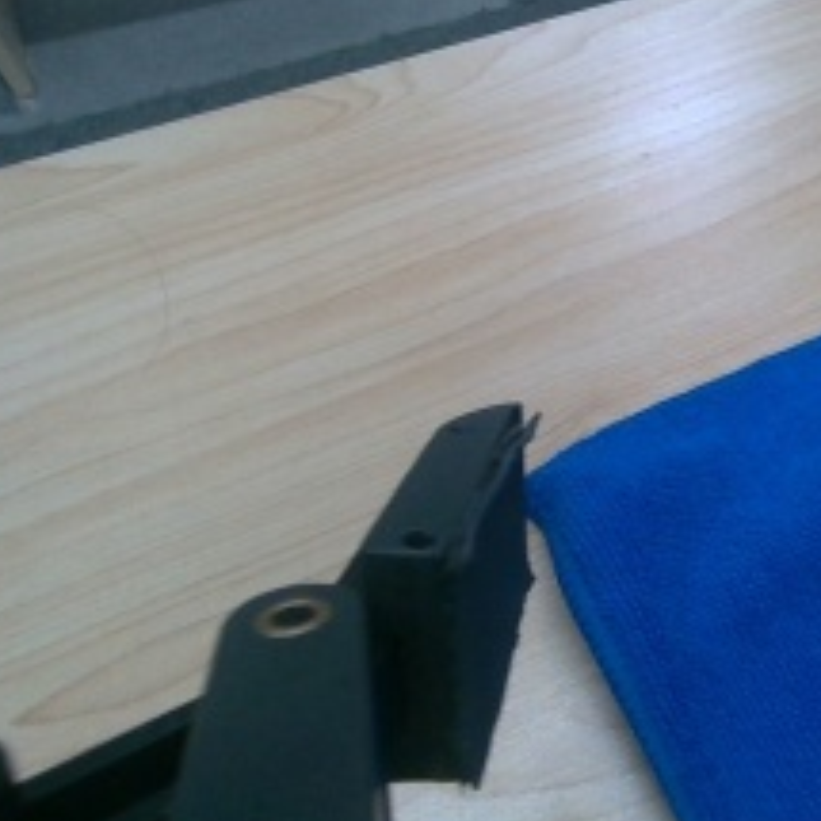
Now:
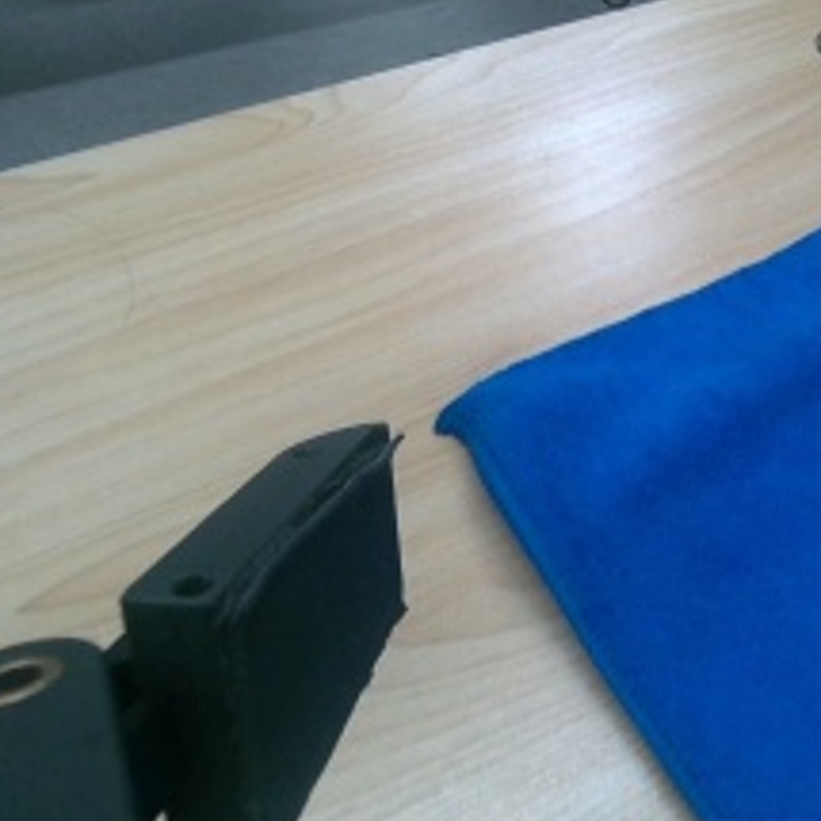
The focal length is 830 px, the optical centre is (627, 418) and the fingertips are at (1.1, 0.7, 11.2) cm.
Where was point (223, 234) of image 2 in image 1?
[272, 244]
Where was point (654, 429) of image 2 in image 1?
[772, 526]
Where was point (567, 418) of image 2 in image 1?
[666, 508]
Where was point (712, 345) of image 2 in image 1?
out of view
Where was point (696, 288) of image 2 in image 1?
out of view
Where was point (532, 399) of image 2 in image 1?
[625, 480]
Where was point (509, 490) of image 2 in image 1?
[594, 608]
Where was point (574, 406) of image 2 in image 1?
[675, 492]
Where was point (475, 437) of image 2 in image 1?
[555, 529]
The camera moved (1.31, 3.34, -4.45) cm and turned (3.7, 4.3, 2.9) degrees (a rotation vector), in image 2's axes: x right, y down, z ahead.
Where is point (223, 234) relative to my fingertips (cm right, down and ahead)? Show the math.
Match in image 1: (272, 244)
Lens distortion: small
Corrected for the turn = (272, 244) rotated by (-3.7, -4.3, -2.9) degrees = (193, 314)
Parallax in y = 314 - 234 = 80 px
Pixels from centre = 314 - 418 = -104 px
Depth = (focal length * move down - pixels from centre * move ahead) / parallax = (830 * 3.34 - (-104) * (-4.45)) / 80 = (2772.2 - 462.8) / 80 = 2309.4 / 80 = 28.9 cm
Right of the camera = (x - centre x) * depth / focal length = (223 - 627) * 28.9 / 830 = -14.1 cm
Down from the camera = (y - centre y) * depth / focal length = (234 - 418) * 28.9 / 830 = -6.4 cm
Offset = (right, down, depth) - fingertips = (-14.1, -6.4, 28.9) - (1.1, 0.7, 11.2) = (-15.2, -7.1, 17.7) cm
Would the fingertips close on that exact spot? no
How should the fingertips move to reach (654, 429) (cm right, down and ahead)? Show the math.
Match in image 1: (772, 526)
Lens distortion: small
Corrected for the turn = (772, 526) rotated by (-3.7, -4.3, -2.9) degrees = (716, 574)
Parallax in y = 574 - 429 = 145 px
Pixels from centre = 574 - 418 = 156 px
Depth = (focal length * move down - pixels from centre * move ahead) / parallax = (830 * 3.34 - 156 * (-4.45)) / 145 = (2772.2 - (-694.2)) / 145 = 3466.4 / 145 = 23.9 cm
Right of the camera = (x - centre x) * depth / focal length = (654 - 627) * 23.9 / 830 = 0.8 cm
Down from the camera = (y - centre y) * depth / focal length = (429 - 418) * 23.9 / 830 = 0.3 cm
Offset = (right, down, depth) - fingertips = (0.8, 0.3, 23.9) - (1.1, 0.7, 11.2) = (-0.3, -0.4, 12.7) cm
Would the fingertips close on that exact spot? no
